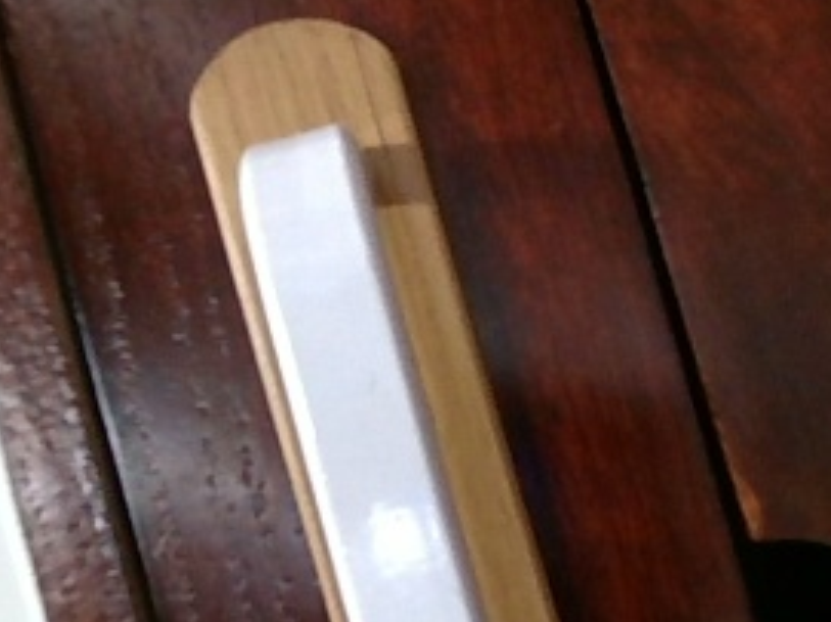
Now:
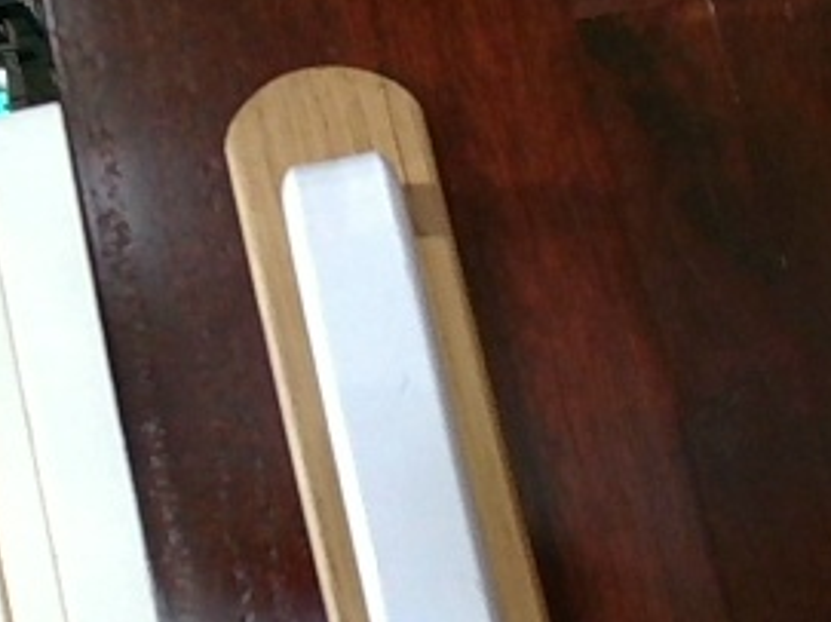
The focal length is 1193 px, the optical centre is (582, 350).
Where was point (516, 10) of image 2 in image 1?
moved
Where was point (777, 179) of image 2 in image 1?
out of view
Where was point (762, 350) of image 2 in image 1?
out of view
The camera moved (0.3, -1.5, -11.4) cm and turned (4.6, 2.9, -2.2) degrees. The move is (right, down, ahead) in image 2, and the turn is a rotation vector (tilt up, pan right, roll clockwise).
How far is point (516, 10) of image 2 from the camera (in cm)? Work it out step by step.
In image 1: it moved, so can't triangulate
Estimated depth ≈ 18.1 cm
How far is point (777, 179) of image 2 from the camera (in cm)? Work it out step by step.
In image 1: out of view, so can't triangulate
Estimated depth ≈ 29.6 cm
